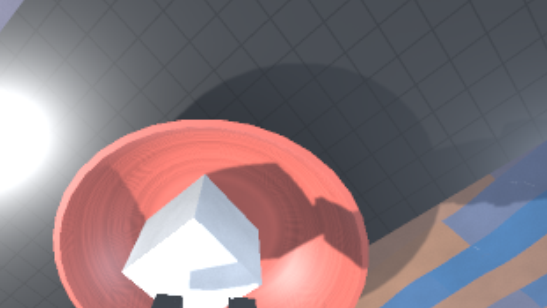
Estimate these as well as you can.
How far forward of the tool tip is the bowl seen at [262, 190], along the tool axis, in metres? 0.057 m ahead.
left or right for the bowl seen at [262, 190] That's right.
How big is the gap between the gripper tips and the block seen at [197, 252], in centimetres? I'd put it at 2.3 cm.
